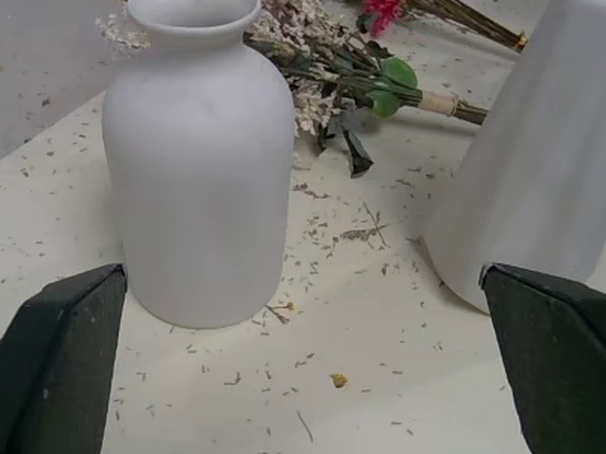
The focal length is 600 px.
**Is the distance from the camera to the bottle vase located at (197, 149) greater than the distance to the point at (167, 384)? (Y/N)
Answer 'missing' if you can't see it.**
N

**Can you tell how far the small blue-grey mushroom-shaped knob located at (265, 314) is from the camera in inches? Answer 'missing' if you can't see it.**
missing

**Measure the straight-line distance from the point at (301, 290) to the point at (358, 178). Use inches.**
3.7

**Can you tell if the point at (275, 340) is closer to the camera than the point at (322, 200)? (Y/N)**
Y

